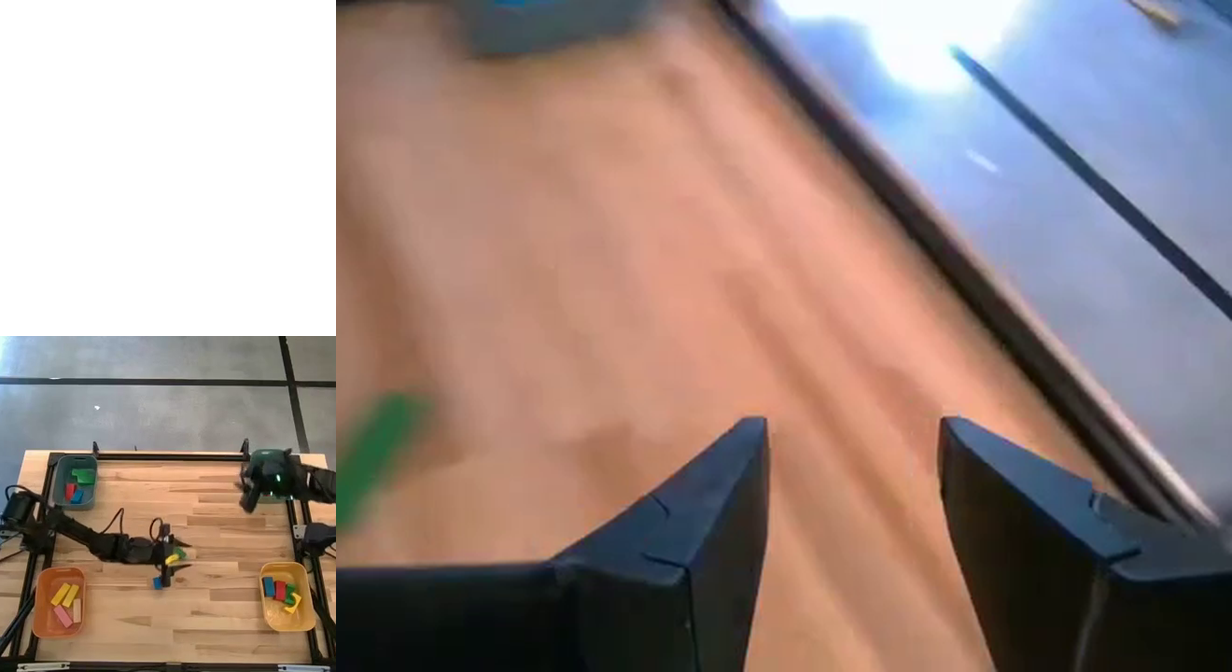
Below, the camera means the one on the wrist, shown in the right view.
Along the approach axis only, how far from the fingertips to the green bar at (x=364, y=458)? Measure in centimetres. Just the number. 18.1
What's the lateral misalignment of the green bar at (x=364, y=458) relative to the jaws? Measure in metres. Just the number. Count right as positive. -0.245
